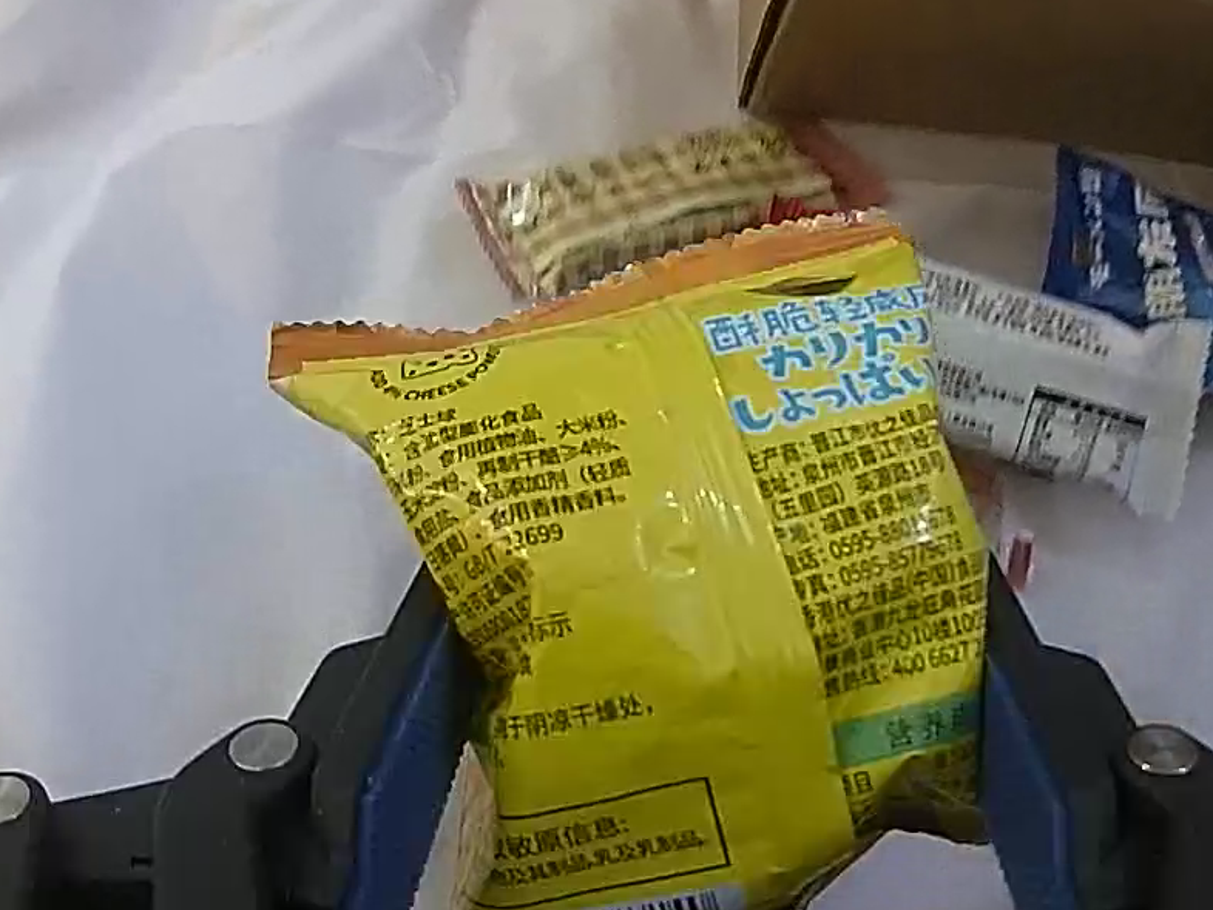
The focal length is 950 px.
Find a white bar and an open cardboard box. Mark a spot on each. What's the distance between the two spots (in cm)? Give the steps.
White bar: pixel (1060, 400), depth ≈ 18.6 cm
Open cardboard box: pixel (1153, 91), depth ≈ 20.0 cm
Offset in the image plane ≈ 7.6 cm
Depth offset = 20.0 − 18.6 = 1.4 cm
Distance = √(offset in the image plane² + depth offset²) = √(7.6² + 1.4²) = 7.7 cm
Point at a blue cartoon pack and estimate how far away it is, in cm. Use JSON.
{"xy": [1184, 276], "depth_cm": 19.3}
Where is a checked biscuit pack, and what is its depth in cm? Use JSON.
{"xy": [644, 215], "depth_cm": 20.1}
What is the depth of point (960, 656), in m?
0.09
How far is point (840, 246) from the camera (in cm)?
12.3
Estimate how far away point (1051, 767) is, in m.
0.07
